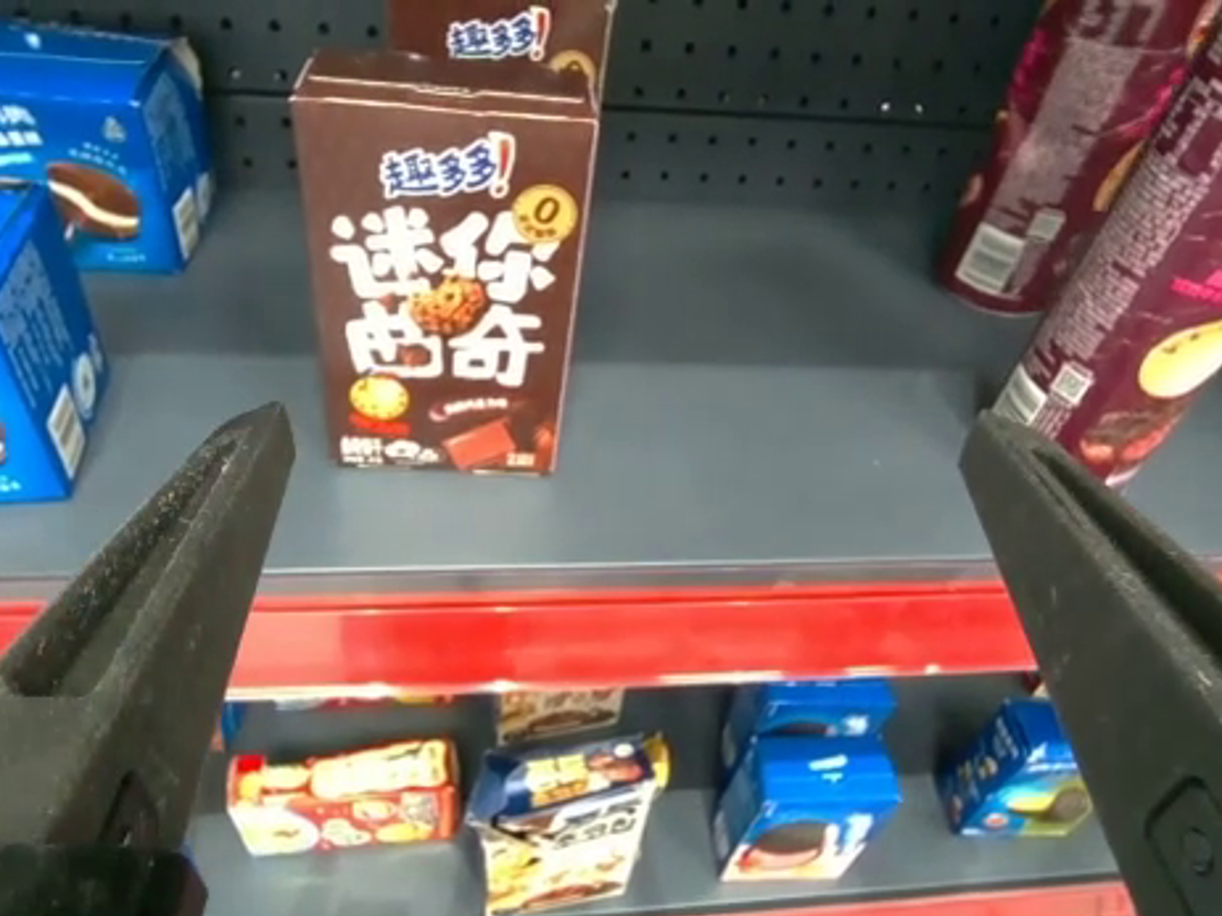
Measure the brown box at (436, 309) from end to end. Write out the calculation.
True size: about 14.9 cm
Endpoints: (429, 466), (448, 60)
Apparent size = sqrt((448 - 429)^2 + (466 - 60)^2) = 406 px
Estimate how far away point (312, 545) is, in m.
0.321
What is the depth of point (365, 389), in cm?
32.1
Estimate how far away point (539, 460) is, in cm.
35.1
